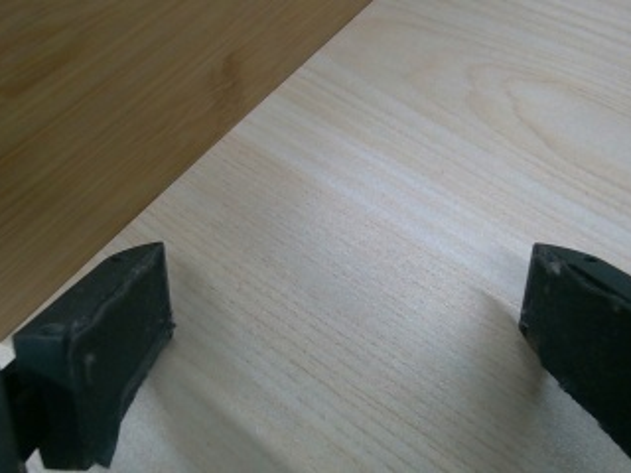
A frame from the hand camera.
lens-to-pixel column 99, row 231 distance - 0.106 m
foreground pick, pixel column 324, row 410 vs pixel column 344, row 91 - pixel column 324, row 410
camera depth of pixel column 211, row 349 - 0.098 m
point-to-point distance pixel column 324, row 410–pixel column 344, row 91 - 0.096 m
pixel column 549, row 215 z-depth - 0.116 m
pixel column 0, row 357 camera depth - 0.097 m
